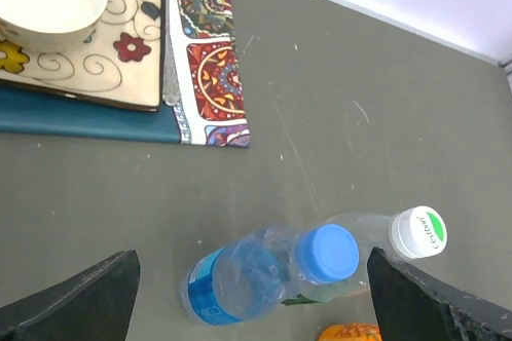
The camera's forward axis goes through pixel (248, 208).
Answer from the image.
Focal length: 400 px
camera frame is x right, y down, z forward. where is the bottle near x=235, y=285, in centimeters? Answer: (-0.9, 5.3, 28.0)
